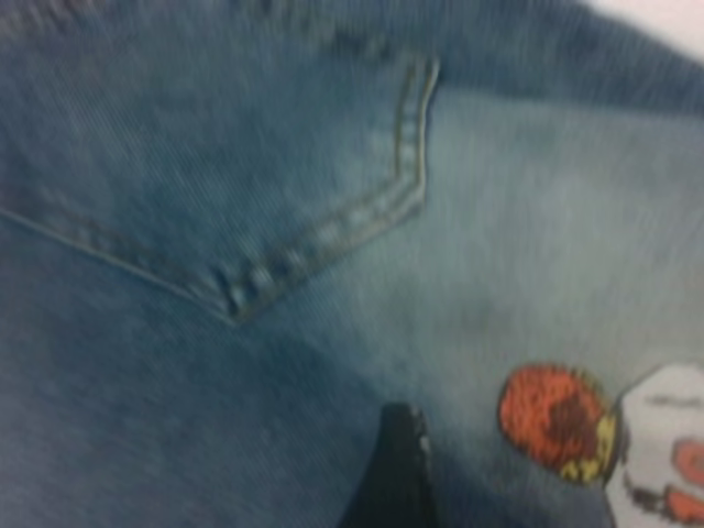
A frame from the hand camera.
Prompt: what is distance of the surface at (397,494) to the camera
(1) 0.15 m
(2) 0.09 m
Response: 2

